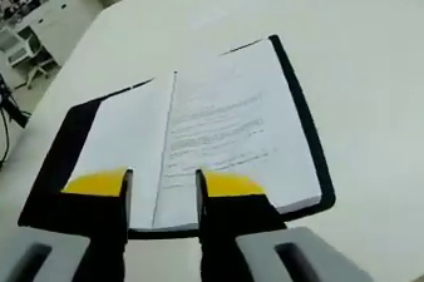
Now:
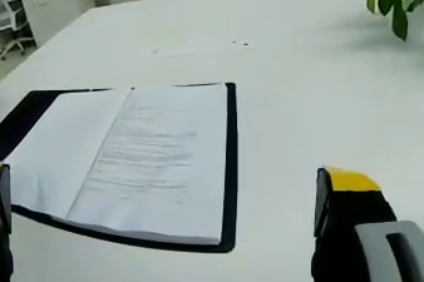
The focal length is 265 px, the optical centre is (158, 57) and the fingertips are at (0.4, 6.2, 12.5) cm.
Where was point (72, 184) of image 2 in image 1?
[147, 189]
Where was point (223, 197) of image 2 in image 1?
[310, 152]
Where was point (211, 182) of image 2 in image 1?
[293, 140]
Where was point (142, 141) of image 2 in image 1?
[206, 120]
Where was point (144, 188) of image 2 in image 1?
[226, 168]
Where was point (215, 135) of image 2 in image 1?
[278, 92]
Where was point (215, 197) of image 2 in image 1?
[302, 154]
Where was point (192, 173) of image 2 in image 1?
[270, 137]
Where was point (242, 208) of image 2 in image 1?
[330, 158]
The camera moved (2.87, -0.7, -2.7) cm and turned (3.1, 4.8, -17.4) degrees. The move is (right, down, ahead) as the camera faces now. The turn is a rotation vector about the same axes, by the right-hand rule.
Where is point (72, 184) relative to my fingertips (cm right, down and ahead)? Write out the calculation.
Same point in image 1: (147, 189)
Lens distortion: too large to triangulate
Depth by eye ≈ 32.3 cm
Right of the camera ≈ -12.0 cm
Down from the camera ≈ 17.7 cm
From the fingertips = (right, down, depth) - fingertips = (-12.0, 17.7, 32.3) - (0.4, 6.2, 12.5) = (-12.4, 11.5, 19.8) cm
Between the fingers? no
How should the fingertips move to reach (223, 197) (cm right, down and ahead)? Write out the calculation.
Same point in image 1: (310, 152)
Lens distortion: too large to triangulate
Depth by eye ≈ 26.8 cm
Right of the camera ≈ 7.5 cm
Down from the camera ≈ 16.1 cm
From the fingertips = (right, down, depth) - fingertips = (7.5, 16.1, 26.8) - (0.4, 6.2, 12.5) = (7.1, 9.9, 14.3) cm
Between the fingers? no
